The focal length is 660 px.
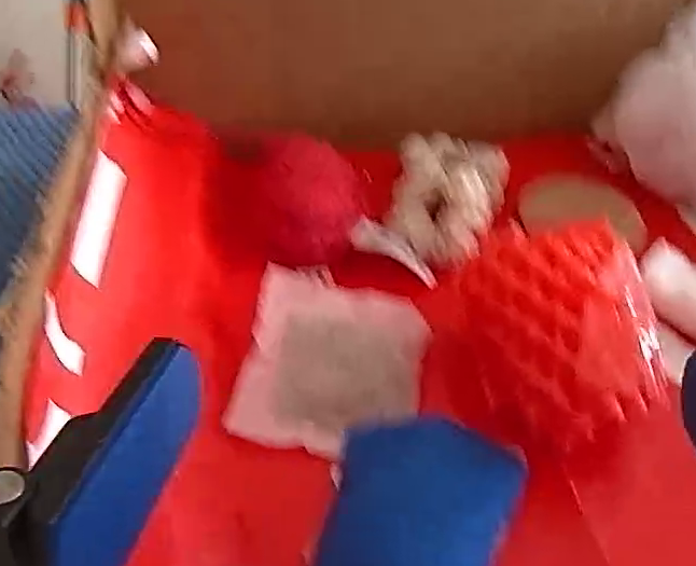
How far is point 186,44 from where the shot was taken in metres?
0.272

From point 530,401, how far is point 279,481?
0.250 feet

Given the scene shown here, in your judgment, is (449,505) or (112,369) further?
(112,369)

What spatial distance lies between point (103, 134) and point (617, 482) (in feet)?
0.698

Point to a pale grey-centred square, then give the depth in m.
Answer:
[331, 370], 0.215 m

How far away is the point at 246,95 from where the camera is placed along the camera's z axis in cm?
29.1

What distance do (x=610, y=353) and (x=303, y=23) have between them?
0.191m

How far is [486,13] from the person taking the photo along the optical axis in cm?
27.9

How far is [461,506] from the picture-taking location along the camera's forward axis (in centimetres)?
17.2

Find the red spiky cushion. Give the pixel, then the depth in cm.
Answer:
[557,332], 17.6 cm

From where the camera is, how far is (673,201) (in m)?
0.289

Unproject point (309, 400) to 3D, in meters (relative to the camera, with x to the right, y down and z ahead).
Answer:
(-0.012, 0.037, 0.206)

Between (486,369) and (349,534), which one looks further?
(486,369)

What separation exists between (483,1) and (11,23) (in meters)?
1.244

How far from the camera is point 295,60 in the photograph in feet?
0.930

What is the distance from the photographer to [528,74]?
30.2 cm

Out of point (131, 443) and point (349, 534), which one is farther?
point (349, 534)

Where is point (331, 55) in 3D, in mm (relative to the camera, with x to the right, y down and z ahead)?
(-9, -100, 284)

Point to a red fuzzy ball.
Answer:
(288, 187)

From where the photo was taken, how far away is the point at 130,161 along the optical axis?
0.253 metres
